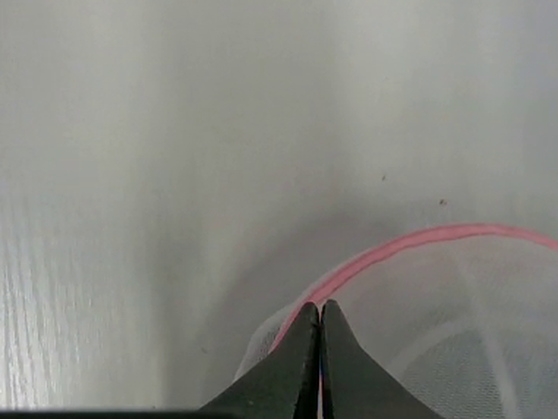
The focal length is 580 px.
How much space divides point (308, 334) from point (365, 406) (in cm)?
3.7

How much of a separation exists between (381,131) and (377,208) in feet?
0.103

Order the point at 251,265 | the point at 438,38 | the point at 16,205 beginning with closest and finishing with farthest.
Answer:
the point at 16,205 < the point at 251,265 < the point at 438,38

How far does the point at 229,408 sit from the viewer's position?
0.270 feet

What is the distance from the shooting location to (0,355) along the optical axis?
194mm

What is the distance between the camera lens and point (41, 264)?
0.198m

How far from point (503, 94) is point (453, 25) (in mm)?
37

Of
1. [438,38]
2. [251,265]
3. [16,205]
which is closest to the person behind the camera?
[16,205]

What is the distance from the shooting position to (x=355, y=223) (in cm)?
22.9

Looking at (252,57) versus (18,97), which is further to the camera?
(252,57)

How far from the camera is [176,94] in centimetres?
21.1

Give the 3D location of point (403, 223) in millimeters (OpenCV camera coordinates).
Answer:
(52, 6, 235)

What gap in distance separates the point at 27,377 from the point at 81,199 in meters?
0.062

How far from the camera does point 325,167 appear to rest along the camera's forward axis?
0.742ft

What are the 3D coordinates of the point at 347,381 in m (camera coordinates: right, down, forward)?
(0.011, 0.028, 0.091)

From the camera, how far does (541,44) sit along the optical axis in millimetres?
255

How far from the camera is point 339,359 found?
0.101 m

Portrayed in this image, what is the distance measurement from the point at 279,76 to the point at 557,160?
5.33 inches

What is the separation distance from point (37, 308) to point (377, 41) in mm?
161

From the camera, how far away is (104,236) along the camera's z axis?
0.204m

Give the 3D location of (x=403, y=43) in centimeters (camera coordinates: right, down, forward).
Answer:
(5.1, -6.8, 23.6)

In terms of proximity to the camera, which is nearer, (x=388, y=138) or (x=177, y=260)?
(x=177, y=260)
